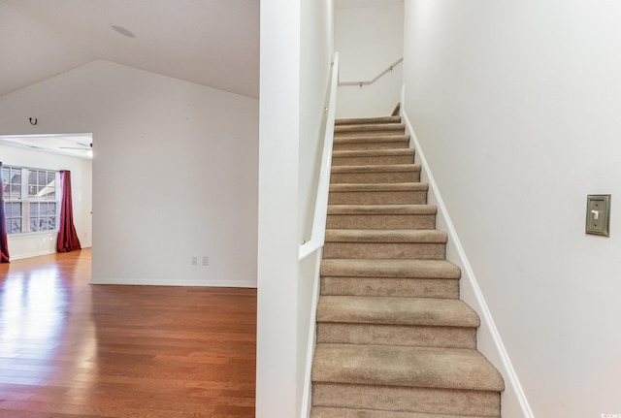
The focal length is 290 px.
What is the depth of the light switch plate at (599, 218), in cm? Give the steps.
Edges: (598, 194), (597, 235)
True size ~ 12.5 cm
Size in pixels = sqrt((598 - 597)**2 + (235 - 194)**2) = 41 px
Depth = focal length * true size / size in pixels = 290 * 12.5 / 41 = 88.4 cm
